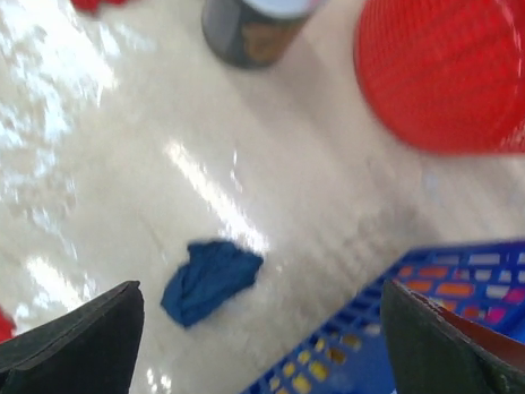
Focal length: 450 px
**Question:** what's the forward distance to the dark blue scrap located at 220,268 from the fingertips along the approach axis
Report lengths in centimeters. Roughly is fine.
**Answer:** About 12 cm.

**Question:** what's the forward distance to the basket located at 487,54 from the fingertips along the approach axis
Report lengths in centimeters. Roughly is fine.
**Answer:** About 13 cm.

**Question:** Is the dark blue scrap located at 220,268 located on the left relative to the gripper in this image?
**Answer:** yes

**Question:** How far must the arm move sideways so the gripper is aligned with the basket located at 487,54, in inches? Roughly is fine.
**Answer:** Looks like 4 in right.

